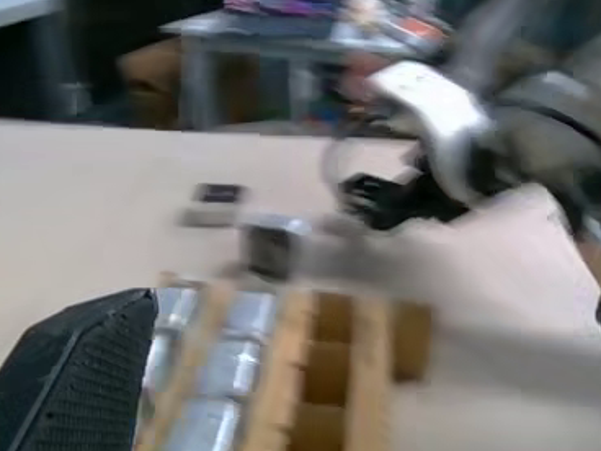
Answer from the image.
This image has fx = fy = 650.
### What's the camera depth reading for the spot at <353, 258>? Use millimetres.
481

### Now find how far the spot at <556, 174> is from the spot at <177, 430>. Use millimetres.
247

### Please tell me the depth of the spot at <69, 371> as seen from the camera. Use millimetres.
71

